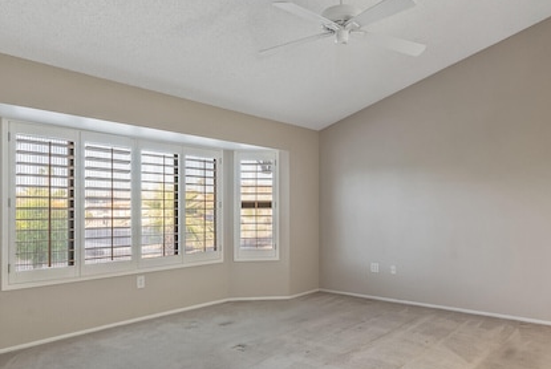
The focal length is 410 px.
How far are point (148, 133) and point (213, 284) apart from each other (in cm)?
217

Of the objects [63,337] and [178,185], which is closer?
[63,337]

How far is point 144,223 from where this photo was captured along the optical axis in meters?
4.93

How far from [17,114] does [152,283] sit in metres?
2.23

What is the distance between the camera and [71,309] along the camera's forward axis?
14.2 feet

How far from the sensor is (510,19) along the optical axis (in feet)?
13.8

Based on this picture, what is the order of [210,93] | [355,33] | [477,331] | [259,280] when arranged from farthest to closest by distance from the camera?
[259,280]
[210,93]
[477,331]
[355,33]

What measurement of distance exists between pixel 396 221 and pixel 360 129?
1.45 metres

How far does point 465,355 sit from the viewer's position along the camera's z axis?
3.36 meters

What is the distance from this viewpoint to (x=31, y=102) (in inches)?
146

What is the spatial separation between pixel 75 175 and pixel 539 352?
4801 millimetres

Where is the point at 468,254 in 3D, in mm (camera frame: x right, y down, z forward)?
(2381, 860, 4753)

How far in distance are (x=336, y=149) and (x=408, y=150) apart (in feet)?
3.86

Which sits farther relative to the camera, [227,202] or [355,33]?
[227,202]

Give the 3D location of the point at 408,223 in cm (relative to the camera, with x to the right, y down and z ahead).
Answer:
(181, 53, 532)

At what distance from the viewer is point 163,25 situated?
11.4 ft

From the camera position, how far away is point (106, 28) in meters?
3.41

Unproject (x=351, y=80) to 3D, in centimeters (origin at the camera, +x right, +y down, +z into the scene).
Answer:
(94, -126, 493)

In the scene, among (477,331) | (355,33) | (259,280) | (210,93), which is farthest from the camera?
(259,280)

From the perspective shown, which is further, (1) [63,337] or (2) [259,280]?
(2) [259,280]

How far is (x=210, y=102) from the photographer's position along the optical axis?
16.3 feet

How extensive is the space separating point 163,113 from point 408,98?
3.13m

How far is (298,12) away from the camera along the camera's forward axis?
2561 millimetres
